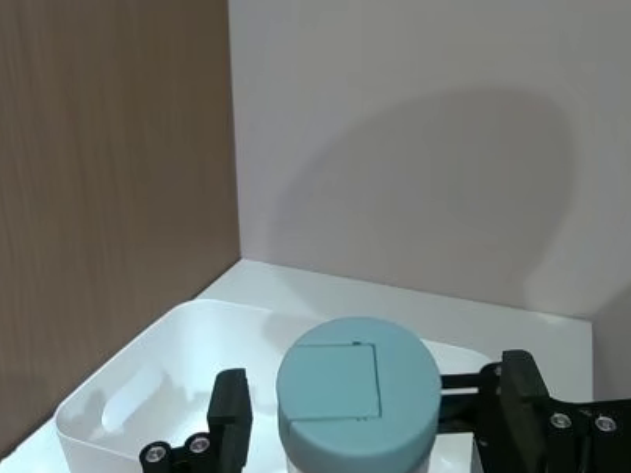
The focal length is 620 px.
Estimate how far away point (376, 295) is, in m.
0.824
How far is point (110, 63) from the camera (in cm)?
60.6
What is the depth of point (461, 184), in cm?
75.5
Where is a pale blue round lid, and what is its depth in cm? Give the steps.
Pixel: (359, 381)
Edges: (277, 404), (439, 404)
Apparent size = 439 - 277 = 162 px
Real size ≈ 4.5 cm
Depth = focal length * real size / apparent size = 620 * 4.5 / 162 = 17.2 cm
